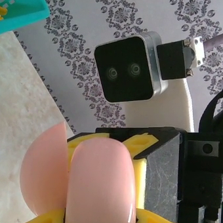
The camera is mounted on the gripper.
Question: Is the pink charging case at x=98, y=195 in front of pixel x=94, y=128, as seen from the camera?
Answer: yes

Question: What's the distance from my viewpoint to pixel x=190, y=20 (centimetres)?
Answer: Approximately 56.6 centimetres.

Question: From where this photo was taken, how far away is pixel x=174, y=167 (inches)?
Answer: Roughly 5.3 inches.

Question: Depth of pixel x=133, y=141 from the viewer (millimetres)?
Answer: I'd say 138 millimetres.

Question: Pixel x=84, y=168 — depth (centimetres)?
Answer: Approximately 7.5 centimetres.

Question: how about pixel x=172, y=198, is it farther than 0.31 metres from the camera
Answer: no

